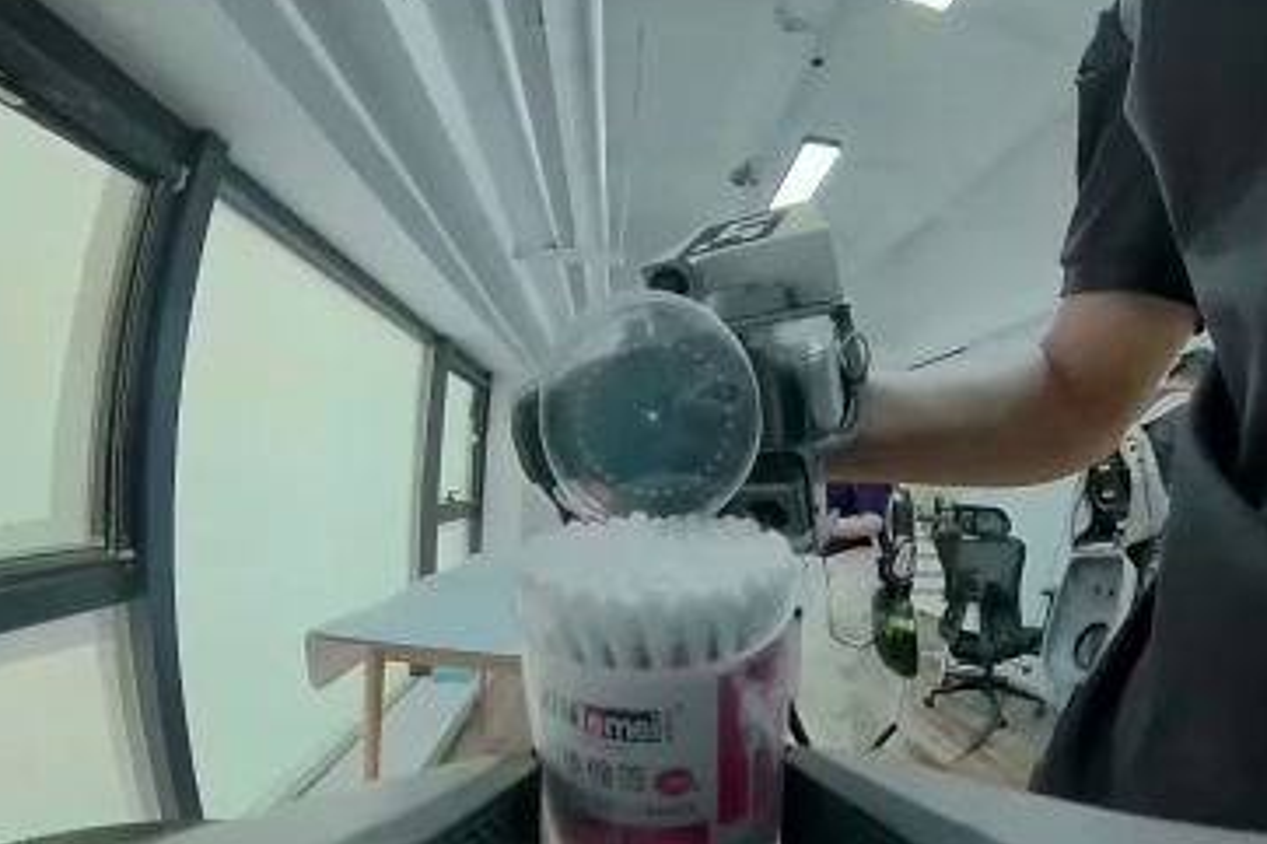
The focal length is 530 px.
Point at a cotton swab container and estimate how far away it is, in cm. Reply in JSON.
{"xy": [656, 625], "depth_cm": 8.2}
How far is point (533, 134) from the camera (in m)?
1.237
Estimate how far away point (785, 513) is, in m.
0.215
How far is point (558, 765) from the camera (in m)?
0.095
